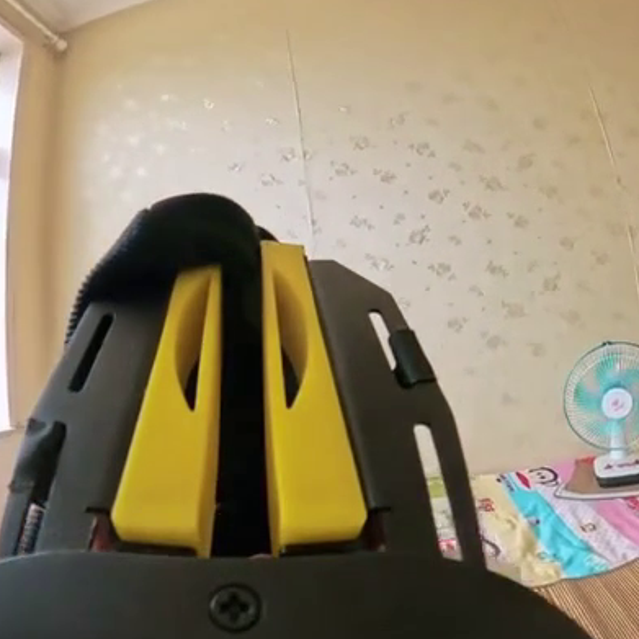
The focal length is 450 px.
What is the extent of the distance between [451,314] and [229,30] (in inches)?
77.35

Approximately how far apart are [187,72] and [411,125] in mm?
1293

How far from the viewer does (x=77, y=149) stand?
2.290 metres

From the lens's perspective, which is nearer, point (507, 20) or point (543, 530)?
point (543, 530)

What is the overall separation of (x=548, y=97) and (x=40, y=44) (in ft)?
9.849

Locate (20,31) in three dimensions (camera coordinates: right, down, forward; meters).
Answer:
(-1.722, -1.676, 1.914)

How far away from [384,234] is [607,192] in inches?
45.68

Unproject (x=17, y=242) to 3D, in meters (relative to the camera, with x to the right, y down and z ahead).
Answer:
(-1.627, -0.379, 2.066)

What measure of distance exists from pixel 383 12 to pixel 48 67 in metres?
2.101

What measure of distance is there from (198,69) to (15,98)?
110.1 centimetres

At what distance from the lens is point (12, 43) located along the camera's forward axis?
6.316 feet

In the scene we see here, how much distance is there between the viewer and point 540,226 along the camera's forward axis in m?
2.058

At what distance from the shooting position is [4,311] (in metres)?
1.975

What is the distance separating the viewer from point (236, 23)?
2.214m

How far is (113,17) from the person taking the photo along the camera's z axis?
2.270 m

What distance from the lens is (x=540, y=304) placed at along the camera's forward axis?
6.757ft

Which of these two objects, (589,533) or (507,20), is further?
(507,20)

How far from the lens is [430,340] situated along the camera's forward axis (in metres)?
2.131

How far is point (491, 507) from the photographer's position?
1726 mm

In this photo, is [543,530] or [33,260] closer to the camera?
[543,530]

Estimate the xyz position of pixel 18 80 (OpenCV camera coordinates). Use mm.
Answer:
(-1703, -1351, 1973)
